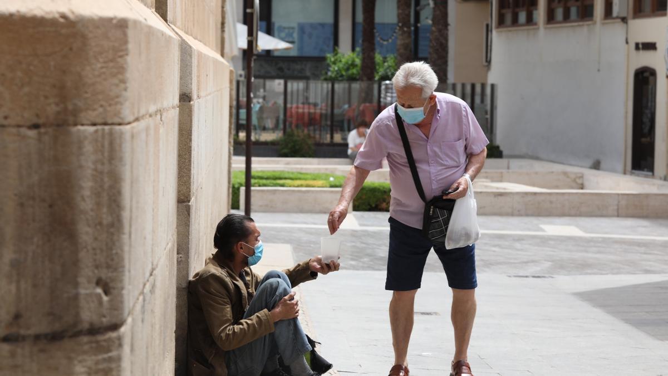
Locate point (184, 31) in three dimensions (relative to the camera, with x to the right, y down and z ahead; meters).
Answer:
(-0.70, -0.73, 4.87)

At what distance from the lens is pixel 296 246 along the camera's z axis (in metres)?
11.4

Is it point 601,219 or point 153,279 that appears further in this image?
point 601,219

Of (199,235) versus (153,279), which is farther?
(199,235)

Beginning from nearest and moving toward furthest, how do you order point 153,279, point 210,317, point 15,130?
point 15,130, point 153,279, point 210,317

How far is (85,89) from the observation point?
2.14 meters

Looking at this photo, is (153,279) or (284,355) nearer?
(153,279)

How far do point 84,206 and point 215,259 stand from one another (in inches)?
93.4

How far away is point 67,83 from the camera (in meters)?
2.12

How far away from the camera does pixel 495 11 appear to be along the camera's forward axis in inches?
1155

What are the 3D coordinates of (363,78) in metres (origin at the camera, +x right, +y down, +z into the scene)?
(0.88, -3.24, 30.86)

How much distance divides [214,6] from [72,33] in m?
5.96

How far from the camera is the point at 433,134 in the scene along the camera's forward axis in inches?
198

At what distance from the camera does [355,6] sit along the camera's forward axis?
142ft

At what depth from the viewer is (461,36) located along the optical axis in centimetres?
3816

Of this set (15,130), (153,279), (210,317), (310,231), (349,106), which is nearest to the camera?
(15,130)

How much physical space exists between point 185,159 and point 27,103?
6.42 feet

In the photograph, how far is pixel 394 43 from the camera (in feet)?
145

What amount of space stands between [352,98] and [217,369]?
22.4 metres

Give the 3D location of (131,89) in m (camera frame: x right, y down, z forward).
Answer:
(-0.44, -0.21, 2.26)

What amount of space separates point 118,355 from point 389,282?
119 inches

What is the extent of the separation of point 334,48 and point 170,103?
39038 mm

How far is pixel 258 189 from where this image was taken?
14.4 m
